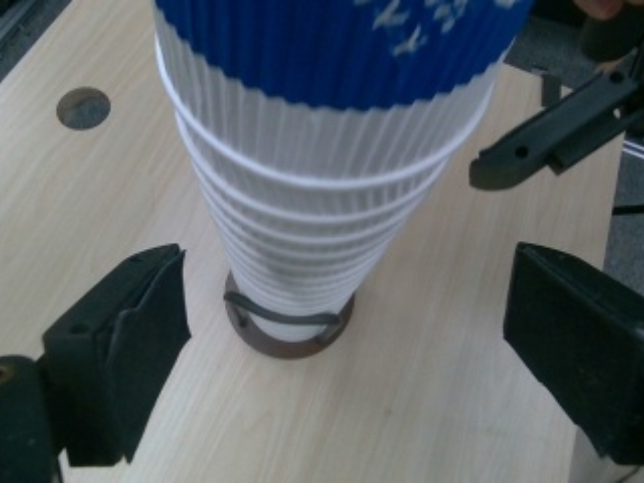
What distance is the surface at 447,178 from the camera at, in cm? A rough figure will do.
43 centimeters
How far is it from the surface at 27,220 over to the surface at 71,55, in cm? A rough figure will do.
18 centimeters
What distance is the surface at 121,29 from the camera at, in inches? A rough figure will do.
18 inches
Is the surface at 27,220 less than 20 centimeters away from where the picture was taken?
No
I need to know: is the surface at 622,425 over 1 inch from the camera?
Yes
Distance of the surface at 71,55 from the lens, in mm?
426 millimeters
